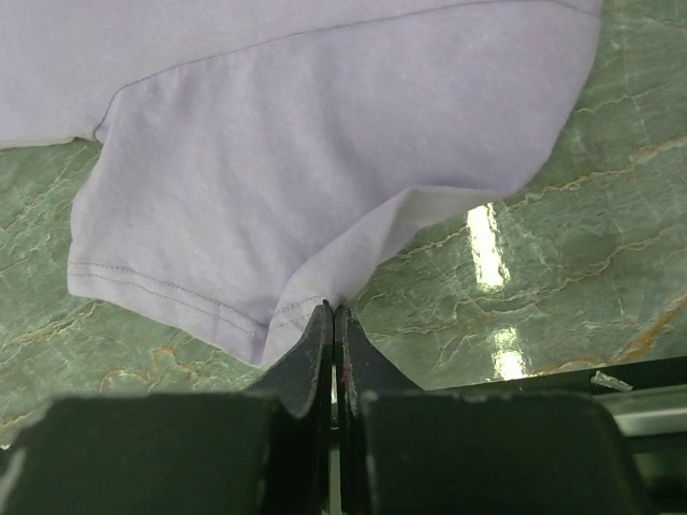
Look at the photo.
depth from camera for pixel (484, 158)
Answer:
172 millimetres
Pixel (146, 378) further away than pixel (593, 145)? True or false?
Answer:
True
Tell me the distance from the viewpoint to pixel (322, 190).
Answer:
184 millimetres
Depth estimate for pixel (249, 117), please.
Answer:
187 millimetres
Taking depth into account, what's the distance between pixel (58, 44) and pixel (322, 190)?
Answer:
150 millimetres
Please tell me the depth of pixel (58, 44) as seen from the camera.
Answer:
201 millimetres
How far off is pixel (593, 145) from pixel (183, 117)?
Answer:
177 millimetres
Give me the depth of pixel (183, 117).
Answer:
192 millimetres
